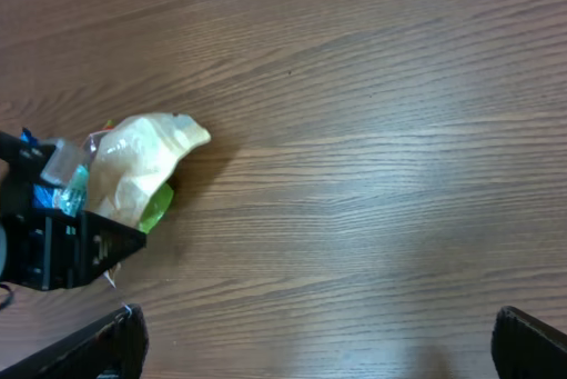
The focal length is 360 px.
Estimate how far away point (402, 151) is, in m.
0.412
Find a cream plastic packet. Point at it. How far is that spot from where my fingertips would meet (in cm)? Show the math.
Where the fingertips would meet: at (316, 325), depth ≈ 9.5 cm
Cream plastic packet: at (144, 148), depth ≈ 38.2 cm
Forward = object depth − fingertip depth = 38.2 − 9.5 = 28.7 cm
Right of the fingertips ≈ -18.4 cm
Down from the fingertips ≈ -8.2 cm
Straight-line distance = √(forward² + right² + down²) = √(28.7² + (-18.4)² + (-8.2)²) = 35.1 cm
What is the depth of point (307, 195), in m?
0.438
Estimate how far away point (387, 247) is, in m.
0.414
